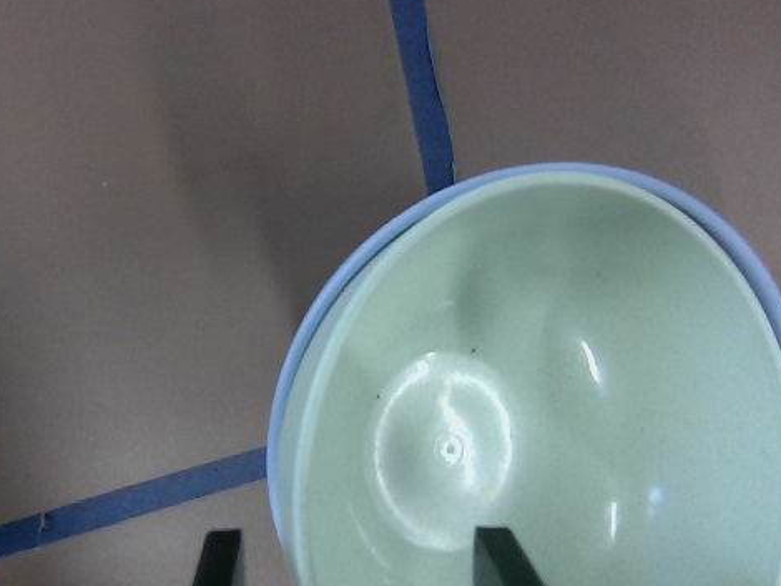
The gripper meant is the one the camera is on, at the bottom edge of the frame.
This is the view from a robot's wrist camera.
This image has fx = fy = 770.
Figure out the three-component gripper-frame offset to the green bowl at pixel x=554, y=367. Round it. right: 6 centimetres, up: 3 centimetres, forward: 7 centimetres
